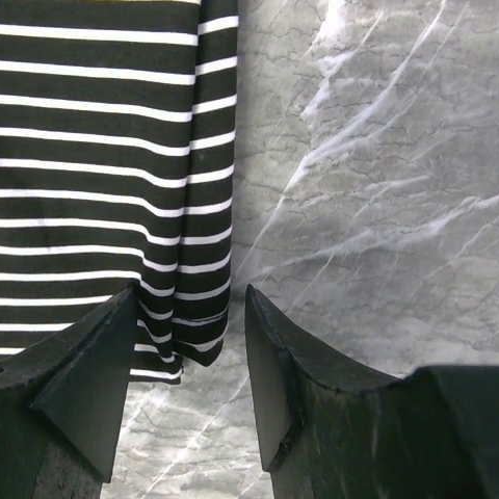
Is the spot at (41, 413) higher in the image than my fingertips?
no
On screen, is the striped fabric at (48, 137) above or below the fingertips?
above
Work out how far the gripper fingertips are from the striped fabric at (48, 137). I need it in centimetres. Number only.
7.3
